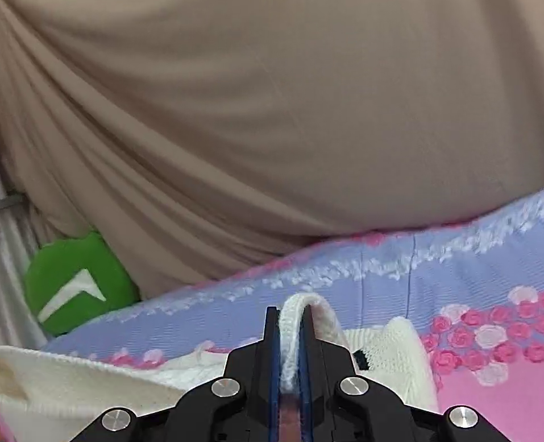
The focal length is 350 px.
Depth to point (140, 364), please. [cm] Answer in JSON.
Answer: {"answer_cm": 55.1}
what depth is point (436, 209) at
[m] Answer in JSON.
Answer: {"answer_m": 0.584}
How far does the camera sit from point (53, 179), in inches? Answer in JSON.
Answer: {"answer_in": 32.7}
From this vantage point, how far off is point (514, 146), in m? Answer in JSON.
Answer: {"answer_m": 0.492}
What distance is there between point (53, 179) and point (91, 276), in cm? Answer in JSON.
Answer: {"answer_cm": 28.8}
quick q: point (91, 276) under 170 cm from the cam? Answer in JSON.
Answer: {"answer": true}
